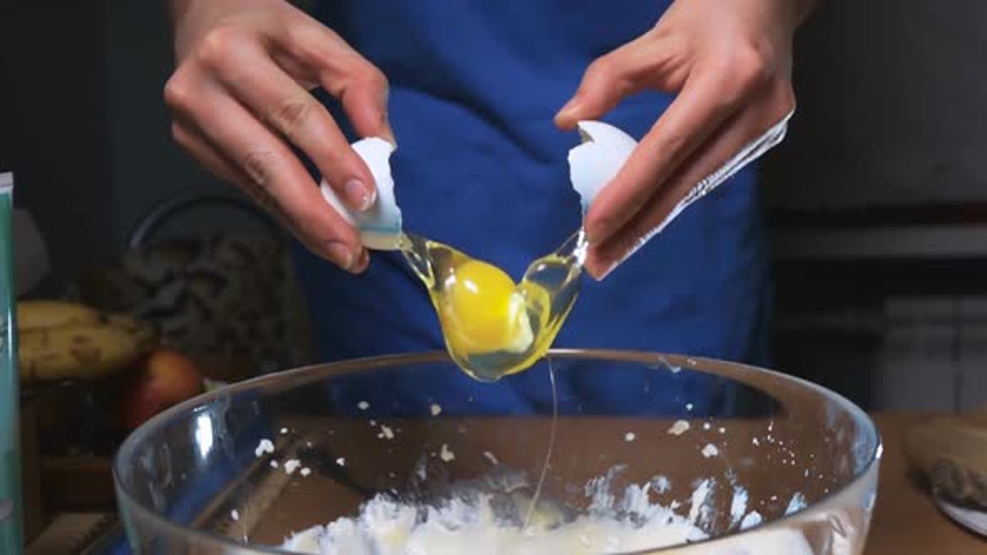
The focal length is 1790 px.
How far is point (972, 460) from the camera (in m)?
1.310
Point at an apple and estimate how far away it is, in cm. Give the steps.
Location: (158, 385)
Endpoints: (121, 415), (191, 361)
Apparent size = √((191 - 121)² + (415 - 361)²) = 88 px
Physical size ≈ 7.9 cm
Distance from the camera = focal length × physical size / apparent size = 1790 × 7.9 / 88 = 160.7 cm
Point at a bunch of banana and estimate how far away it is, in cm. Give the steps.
Location: (77, 341)
Endpoints: (19, 340), (156, 341)
Apparent size = √((156 - 19)² + (341 - 340)²) = 137 px
Physical size ≈ 11.8 cm
Distance from the camera = focal length × physical size / apparent size = 1790 × 11.8 / 137 = 154.2 cm
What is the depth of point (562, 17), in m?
1.682
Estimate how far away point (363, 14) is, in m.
1.728
